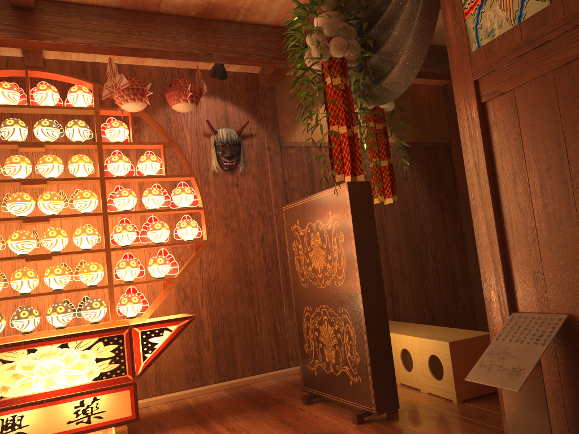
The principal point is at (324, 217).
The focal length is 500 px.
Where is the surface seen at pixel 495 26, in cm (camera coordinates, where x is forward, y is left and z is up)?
(193, -66, 73)

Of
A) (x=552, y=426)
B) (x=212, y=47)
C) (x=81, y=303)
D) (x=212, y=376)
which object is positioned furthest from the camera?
(x=212, y=376)

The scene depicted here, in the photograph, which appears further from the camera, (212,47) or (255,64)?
(255,64)

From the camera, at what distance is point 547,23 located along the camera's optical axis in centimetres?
172

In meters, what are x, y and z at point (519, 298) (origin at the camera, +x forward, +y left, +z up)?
(1.94, -0.76, -0.32)

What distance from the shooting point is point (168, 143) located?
3.27m

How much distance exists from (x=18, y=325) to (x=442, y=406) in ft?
7.77

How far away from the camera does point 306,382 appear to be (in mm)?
3137

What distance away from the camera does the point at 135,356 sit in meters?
2.89

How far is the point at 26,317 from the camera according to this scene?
9.11ft

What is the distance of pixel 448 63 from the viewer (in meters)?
4.19

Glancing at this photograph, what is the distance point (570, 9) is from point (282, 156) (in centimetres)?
291

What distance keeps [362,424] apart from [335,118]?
1.64 m

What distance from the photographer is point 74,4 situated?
9.66ft

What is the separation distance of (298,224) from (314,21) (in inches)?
47.3

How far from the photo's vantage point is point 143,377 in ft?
11.8

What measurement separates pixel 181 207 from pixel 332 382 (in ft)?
4.83

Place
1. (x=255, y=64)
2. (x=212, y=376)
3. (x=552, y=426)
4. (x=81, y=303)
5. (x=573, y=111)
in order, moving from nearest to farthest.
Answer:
(x=573, y=111) < (x=552, y=426) < (x=81, y=303) < (x=255, y=64) < (x=212, y=376)

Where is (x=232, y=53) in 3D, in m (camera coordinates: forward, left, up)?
(3.34, 0.62, 1.10)

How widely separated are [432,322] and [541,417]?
10.1 feet

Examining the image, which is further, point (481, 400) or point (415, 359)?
point (415, 359)

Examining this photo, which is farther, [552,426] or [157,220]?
[157,220]

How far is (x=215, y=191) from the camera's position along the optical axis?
4.00 metres
